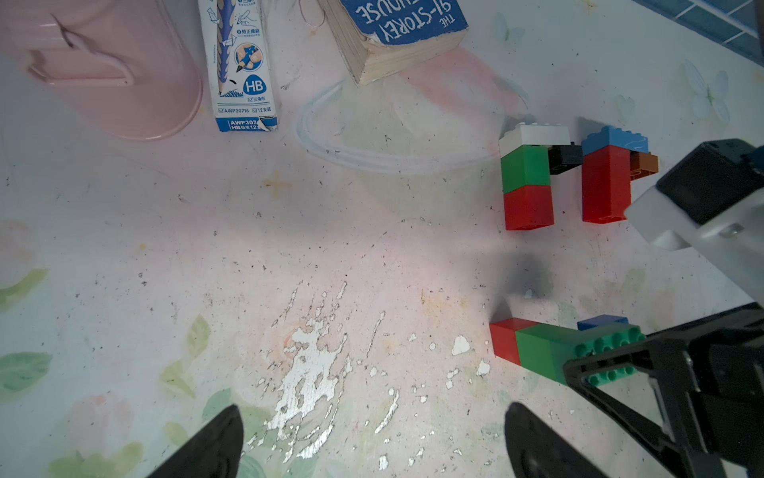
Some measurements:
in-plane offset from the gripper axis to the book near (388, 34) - right by 1.3 centimetres, then up by 14.4 centimetres
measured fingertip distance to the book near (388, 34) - 27.1 centimetres
